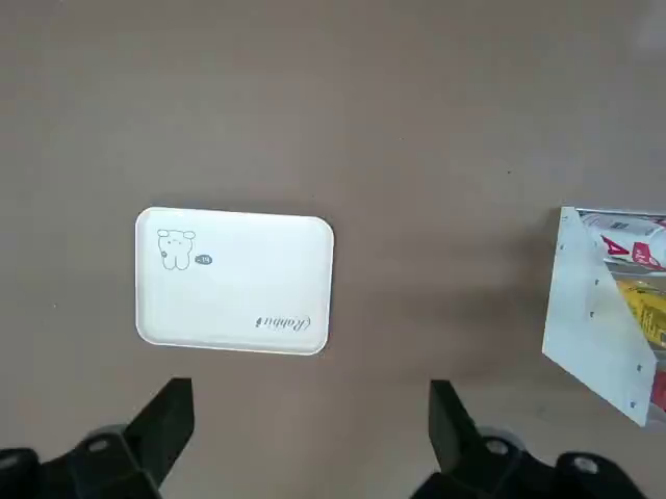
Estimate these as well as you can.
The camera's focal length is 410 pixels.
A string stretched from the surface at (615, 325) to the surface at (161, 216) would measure 0.641 m.
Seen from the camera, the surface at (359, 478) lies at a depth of 0.683 m.
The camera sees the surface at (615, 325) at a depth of 0.483 m.
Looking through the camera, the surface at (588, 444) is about 0.669 m away.
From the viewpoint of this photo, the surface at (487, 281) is 0.633 m away.
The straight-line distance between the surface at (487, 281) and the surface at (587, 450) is 0.348 m.
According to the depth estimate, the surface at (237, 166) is 0.614 m from the camera.
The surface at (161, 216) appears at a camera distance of 0.626 m.
